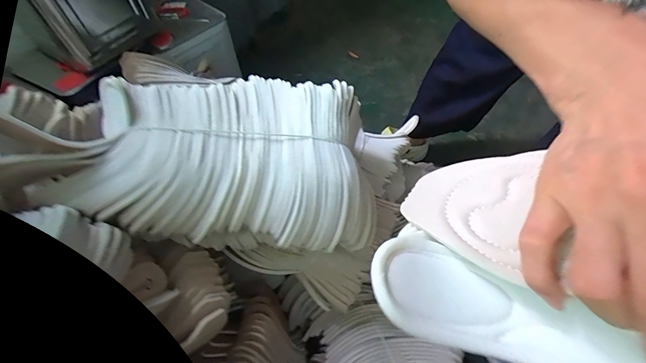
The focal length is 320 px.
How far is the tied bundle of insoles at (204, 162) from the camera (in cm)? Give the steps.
Edges: (34, 192), (374, 209)
Actual span ~ 49.6 cm
Span in pixels = sqrt((374 - 34)**2 + (209 - 192)**2) = 340 px
Distance from the camera = focal length * actual span / span in pixels = 320 * 49.6 / 340 = 46.7 cm
